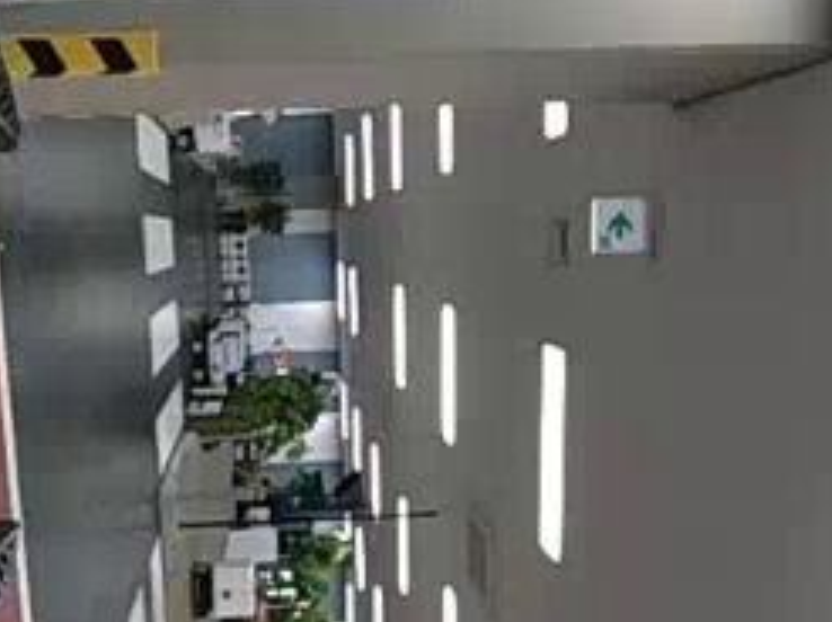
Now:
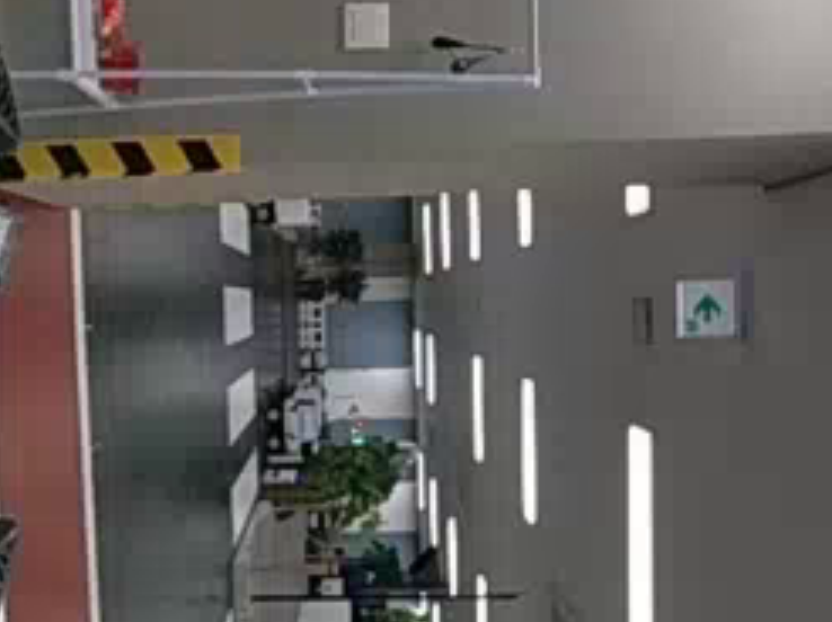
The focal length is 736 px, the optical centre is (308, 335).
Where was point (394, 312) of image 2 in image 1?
[316, 245]
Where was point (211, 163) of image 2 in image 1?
[126, 65]
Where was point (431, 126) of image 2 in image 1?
[355, 28]
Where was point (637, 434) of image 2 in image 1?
[551, 353]
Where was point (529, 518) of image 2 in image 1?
[448, 440]
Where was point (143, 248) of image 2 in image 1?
[57, 168]
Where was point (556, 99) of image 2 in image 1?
[480, 2]
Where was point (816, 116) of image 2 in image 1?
[727, 28]
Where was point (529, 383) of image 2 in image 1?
[449, 309]
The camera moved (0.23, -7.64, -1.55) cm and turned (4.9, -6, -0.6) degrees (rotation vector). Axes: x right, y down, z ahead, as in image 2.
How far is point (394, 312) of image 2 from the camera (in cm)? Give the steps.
Same point in image 1: (316, 245)
Lens distortion: small
Without the rotation = (316, 245) rotated by (-4.9, 6, 0.6) degrees = (394, 309)
Disparity in y = 309 - 312 = -3 px, too small to triangulate
Depth ≈ 1097.4 cm
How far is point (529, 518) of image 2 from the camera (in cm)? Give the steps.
Same point in image 1: (448, 440)
Lens distortion: small
Without the rotation = (448, 440) rotated by (-4.9, 6, 0.6) degrees = (531, 511)
Disparity in y = 511 - 518 = -7 px, too small to triangulate
Depth ≈ 655.6 cm
